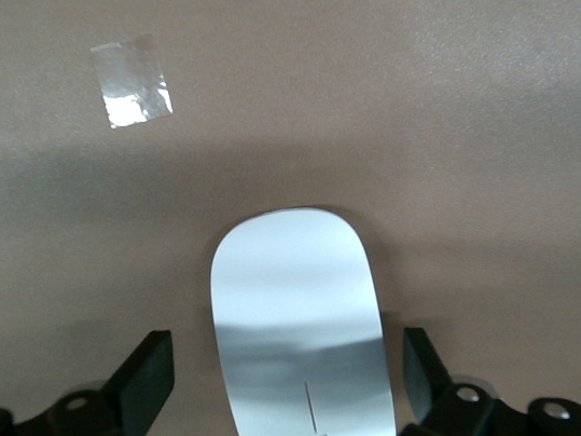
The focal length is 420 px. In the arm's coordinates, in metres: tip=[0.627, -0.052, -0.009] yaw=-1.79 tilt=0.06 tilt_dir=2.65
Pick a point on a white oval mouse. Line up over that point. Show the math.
White oval mouse: at (296, 317)
Spot straight below the gripper: (289, 339)
Gap right in the picture: about 0.004 m
Gap up in the picture: about 0.016 m
Picture right, in the arm's axes = (cos(yaw), sin(yaw)) = (cos(-1.79), sin(-1.79)) = (-0.217, -0.976)
Picture up, in the arm's axes = (-sin(yaw), cos(yaw)) = (0.976, -0.217)
Move = gap right * picture right + gap up * picture up = 0.004 * (-0.217, -0.976) + 0.016 * (0.976, -0.217) = (0.015, -0.007) m
Target = tip + move = (0.627, -0.052) + (0.015, -0.007) = (0.642, -0.059) m
Distance to move = sqrt(0.015^2 + (-0.007)^2) = 0.017 m
Lined up already (within 0.02 m)? 0.017 < 0.02, so yes
